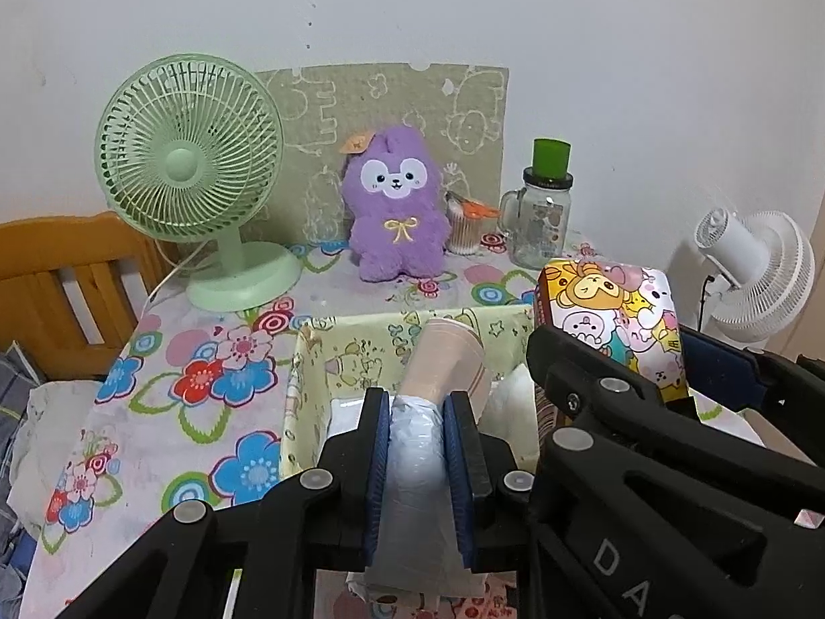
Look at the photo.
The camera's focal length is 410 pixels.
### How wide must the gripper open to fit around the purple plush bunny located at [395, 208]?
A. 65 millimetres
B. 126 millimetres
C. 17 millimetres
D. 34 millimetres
B. 126 millimetres

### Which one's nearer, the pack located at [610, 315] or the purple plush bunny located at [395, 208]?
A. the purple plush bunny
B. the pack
B. the pack

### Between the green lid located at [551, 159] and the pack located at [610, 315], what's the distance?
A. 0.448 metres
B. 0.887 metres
A. 0.448 metres

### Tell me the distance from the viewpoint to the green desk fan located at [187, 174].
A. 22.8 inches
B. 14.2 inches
B. 14.2 inches

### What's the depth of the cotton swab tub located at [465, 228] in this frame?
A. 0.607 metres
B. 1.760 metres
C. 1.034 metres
A. 0.607 metres

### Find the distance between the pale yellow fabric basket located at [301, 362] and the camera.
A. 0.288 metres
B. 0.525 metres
A. 0.288 metres

